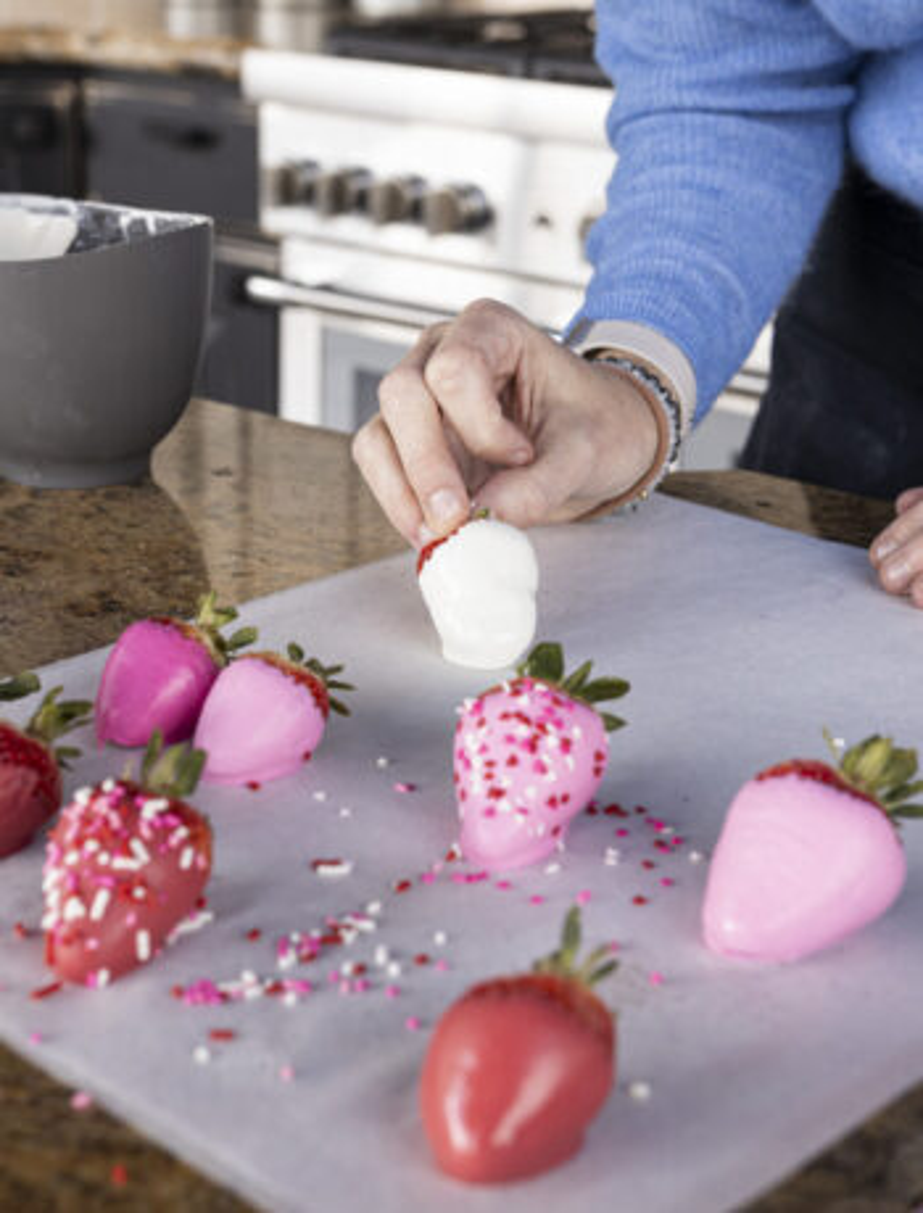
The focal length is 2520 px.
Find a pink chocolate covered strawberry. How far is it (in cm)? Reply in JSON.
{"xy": [125, 868], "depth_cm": 53.6}
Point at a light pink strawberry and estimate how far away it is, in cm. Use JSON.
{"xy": [531, 758], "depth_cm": 58.8}
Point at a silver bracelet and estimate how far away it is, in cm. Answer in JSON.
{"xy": [663, 404], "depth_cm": 81.5}
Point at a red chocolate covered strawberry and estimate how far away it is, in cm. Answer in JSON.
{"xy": [520, 1069], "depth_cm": 48.4}
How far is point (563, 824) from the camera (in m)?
0.595
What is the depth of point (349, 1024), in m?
0.533
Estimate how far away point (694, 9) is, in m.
0.884
